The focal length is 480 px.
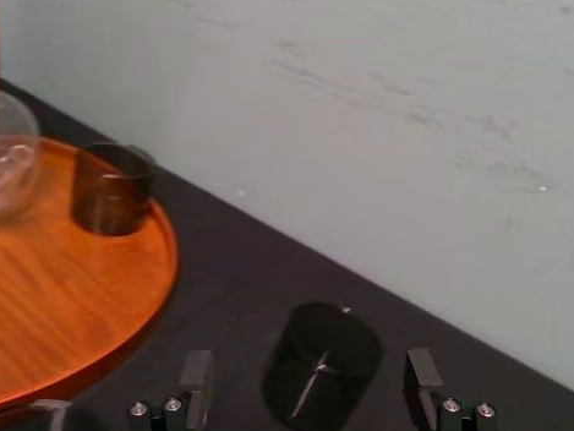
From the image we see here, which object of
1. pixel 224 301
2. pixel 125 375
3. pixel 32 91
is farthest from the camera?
pixel 32 91

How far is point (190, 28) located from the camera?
19.80 inches

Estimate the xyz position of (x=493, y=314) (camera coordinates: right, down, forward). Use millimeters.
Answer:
(198, 95, 458)

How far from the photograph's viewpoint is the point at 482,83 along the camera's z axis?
40.3 cm

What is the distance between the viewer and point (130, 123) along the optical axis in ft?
1.89

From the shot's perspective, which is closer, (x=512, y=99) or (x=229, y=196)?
(x=512, y=99)

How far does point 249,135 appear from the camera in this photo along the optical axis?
1.681ft

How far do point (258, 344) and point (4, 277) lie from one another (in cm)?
18.5

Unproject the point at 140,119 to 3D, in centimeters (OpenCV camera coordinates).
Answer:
(-17.2, -11.3, 56.7)

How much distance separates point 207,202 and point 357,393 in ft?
0.95

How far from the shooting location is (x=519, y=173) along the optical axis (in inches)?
16.22

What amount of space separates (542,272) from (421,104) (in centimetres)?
18.6

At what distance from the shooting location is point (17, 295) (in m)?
0.32

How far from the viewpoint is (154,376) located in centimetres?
30.7

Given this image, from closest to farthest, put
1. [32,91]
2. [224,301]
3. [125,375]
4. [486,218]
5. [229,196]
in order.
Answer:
[125,375], [224,301], [486,218], [229,196], [32,91]

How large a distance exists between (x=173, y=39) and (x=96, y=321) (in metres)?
0.32

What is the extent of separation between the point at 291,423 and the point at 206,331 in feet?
0.31

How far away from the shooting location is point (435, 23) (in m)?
0.41

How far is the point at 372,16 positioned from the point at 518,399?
1.156ft

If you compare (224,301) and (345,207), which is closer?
(224,301)

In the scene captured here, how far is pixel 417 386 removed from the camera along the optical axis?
0.532 feet

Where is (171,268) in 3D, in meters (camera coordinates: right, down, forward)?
(-0.090, 0.042, 0.377)

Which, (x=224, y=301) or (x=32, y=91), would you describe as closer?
(x=224, y=301)
